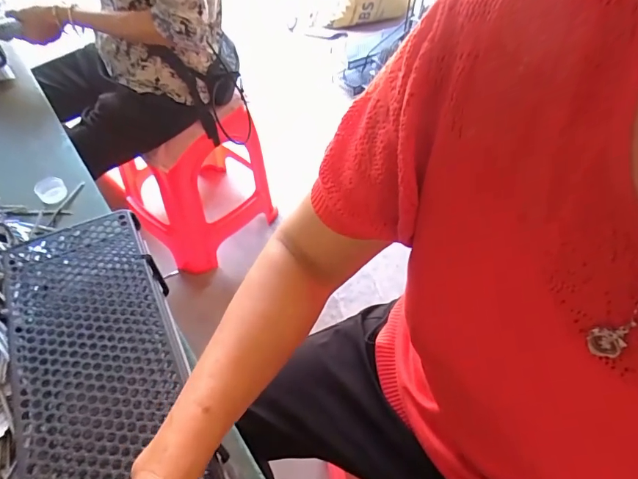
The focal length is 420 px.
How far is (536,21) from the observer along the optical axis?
19.8 centimetres

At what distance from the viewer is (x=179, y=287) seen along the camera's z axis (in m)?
1.26

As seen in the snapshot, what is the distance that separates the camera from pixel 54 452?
35.1 cm

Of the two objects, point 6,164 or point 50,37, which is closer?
point 6,164

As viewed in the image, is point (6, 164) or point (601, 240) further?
point (6, 164)

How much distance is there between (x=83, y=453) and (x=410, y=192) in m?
0.34

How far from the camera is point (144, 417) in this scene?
37.0 cm

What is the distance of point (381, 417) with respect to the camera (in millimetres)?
498

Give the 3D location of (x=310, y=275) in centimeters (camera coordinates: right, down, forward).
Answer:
(-0.7, 3.3, 37.3)

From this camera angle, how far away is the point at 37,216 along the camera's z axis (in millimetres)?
635

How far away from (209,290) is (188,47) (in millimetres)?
724

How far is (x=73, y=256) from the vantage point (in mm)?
484

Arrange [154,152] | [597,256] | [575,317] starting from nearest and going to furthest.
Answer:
[597,256], [575,317], [154,152]

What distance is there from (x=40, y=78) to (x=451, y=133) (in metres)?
1.18

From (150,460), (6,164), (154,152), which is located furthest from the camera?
(154,152)

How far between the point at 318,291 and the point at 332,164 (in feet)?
0.42

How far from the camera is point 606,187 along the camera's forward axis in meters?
0.20

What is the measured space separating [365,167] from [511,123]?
98mm

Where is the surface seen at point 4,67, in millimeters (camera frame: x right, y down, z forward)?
(-652, -356, 866)

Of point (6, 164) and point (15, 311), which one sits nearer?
point (15, 311)

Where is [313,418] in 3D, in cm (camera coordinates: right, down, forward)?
(-0.7, 22.2, 51.8)

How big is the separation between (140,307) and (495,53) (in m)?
0.40

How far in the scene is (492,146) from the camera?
8.92 inches
